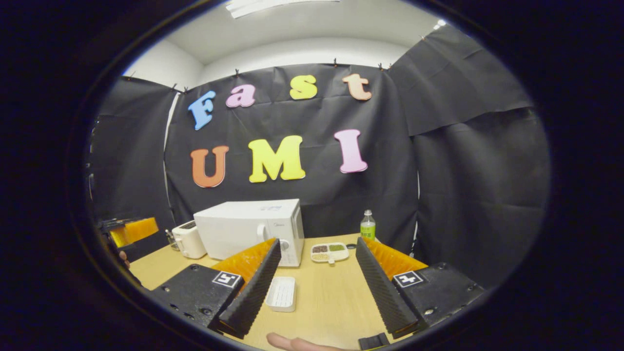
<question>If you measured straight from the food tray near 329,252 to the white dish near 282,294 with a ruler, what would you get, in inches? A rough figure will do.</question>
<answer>13 in</answer>
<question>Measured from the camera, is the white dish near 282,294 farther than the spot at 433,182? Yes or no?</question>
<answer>no</answer>
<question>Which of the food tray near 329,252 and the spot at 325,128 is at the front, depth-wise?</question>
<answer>the food tray near 329,252</answer>
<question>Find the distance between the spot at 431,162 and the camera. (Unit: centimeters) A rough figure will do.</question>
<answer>70 cm</answer>
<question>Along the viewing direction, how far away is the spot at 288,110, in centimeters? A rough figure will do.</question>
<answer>94 cm</answer>
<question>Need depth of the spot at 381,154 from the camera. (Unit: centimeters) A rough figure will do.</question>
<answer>91 cm</answer>
